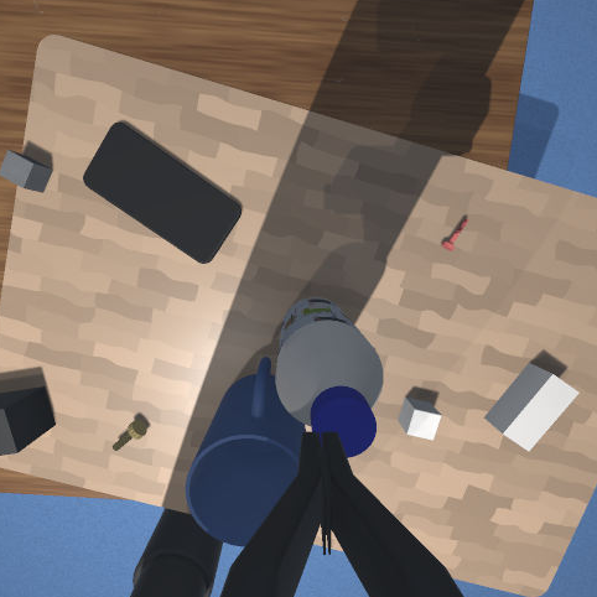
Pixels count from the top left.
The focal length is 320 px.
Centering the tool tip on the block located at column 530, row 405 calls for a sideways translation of 221 millimetres to the right.
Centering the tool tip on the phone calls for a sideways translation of 138 millimetres to the left.
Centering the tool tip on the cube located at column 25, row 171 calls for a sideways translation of 252 millimetres to the left.
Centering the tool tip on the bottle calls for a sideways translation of 8 millimetres to the right.
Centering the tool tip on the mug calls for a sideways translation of 61 millimetres to the left.
